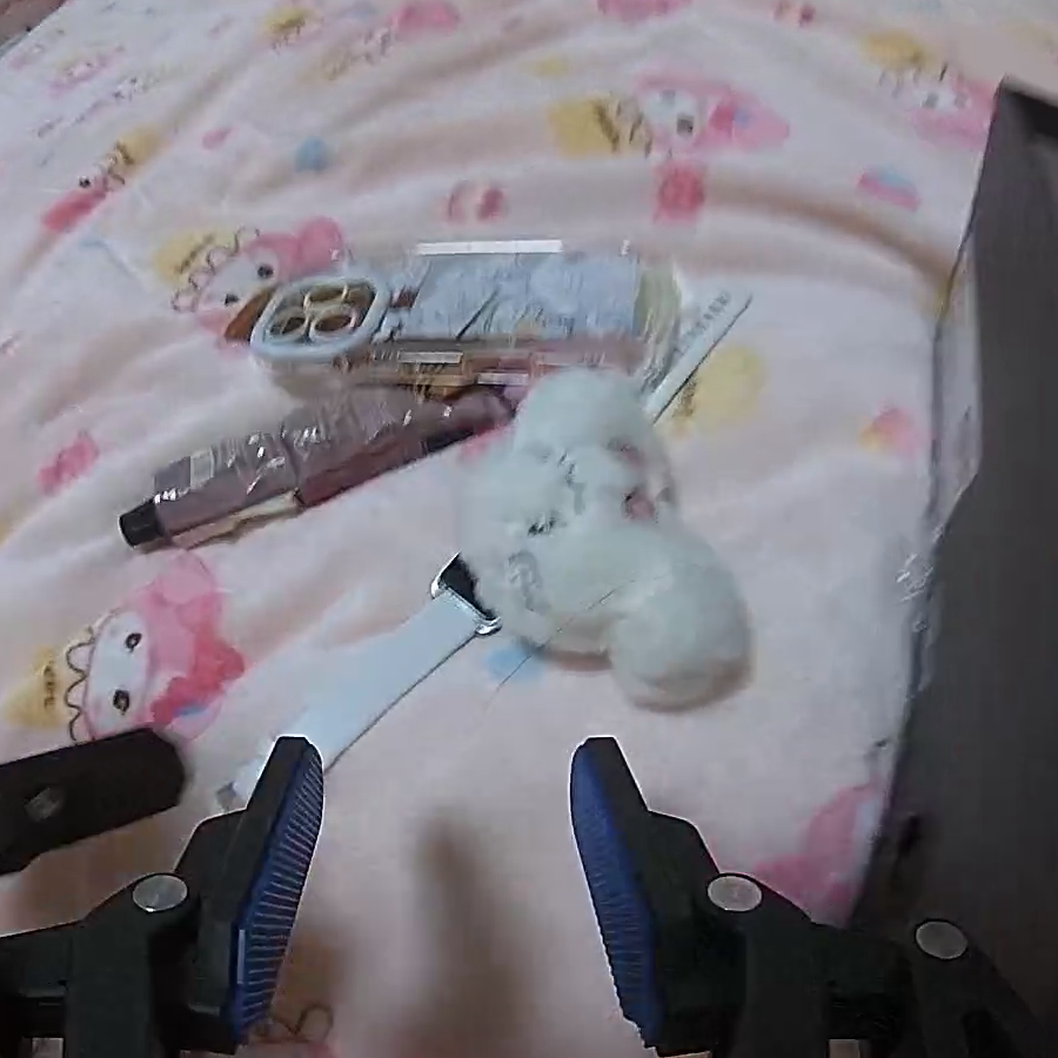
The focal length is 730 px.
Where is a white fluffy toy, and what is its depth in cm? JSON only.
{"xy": [581, 555], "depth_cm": 16.4}
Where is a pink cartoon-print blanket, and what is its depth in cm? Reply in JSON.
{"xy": [731, 46], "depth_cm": 28.4}
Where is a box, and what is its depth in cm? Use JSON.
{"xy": [992, 837], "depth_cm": 9.0}
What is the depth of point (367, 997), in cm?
15.1
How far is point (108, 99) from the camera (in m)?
0.448
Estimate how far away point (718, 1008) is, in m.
0.063
